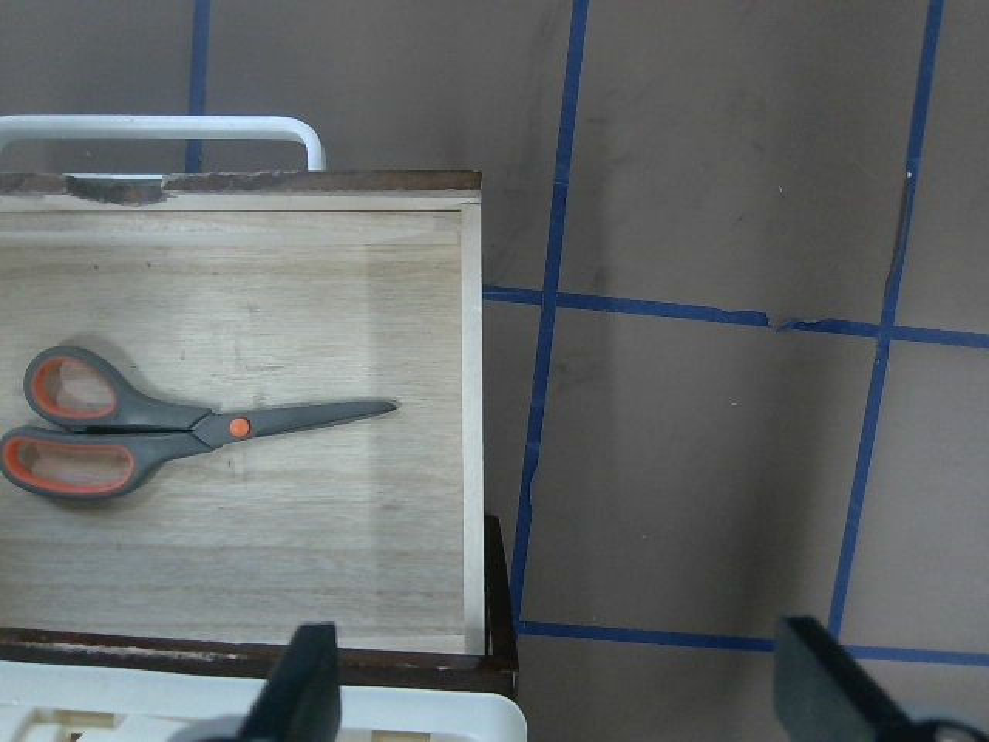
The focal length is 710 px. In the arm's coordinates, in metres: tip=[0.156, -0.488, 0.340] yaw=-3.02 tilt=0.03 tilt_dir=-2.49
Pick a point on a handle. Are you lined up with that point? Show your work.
Handle: pixel (50, 462)
Spot straight below the gripper: (503, 416)
Offset right in the picture ≈ -0.241 m
Offset up in the picture ≈ -0.001 m
Picture right, in the arm's axes = (cos(yaw), sin(yaw)) = (cos(-3.02), sin(-3.02)) = (-0.993, -0.121)
Picture up, in the arm's axes = (-sin(yaw), cos(yaw)) = (0.121, -0.993)
Move = offset right × picture right + offset up × picture up = -0.241 × (-0.993, -0.121) + (-0.001) × (0.121, -0.993) = (0.239, 0.030) m
New position = tip + move = (0.156, -0.488) + (0.239, 0.030) = (0.395, -0.458) m
Length of the move = √(0.239² + 0.030²) = 0.241 m
Lined up (within 0.02 m)? 0.241 ≥ 0.02, so no
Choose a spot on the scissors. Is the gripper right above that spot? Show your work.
Scissors: pixel (125, 432)
Spot straight below the gripper: (503, 416)
Offset right in the picture ≈ -0.201 m
Offset up in the picture ≈ 0.014 m, ignoring height (the point only appears below the landing spot because of the viewpoint)
Picture right, in the arm's axes = (cos(yaw), sin(yaw)) = (cos(-3.02), sin(-3.02)) = (-0.993, -0.121)
Picture up, in the arm's axes = (-sin(yaw), cos(yaw)) = (0.121, -0.993)
Move = offset right × picture right + offset up × picture up = -0.201 × (-0.993, -0.121) + 0.014 × (0.121, -0.993) = (0.201, 0.010) m
New position = tip + move = (0.156, -0.488) + (0.201, 0.010) = (0.357, -0.478) m
Length of the move = √(0.201² + 0.010²) = 0.201 m
Lined up (within 0.02 m)? 0.201 ≥ 0.02, so no
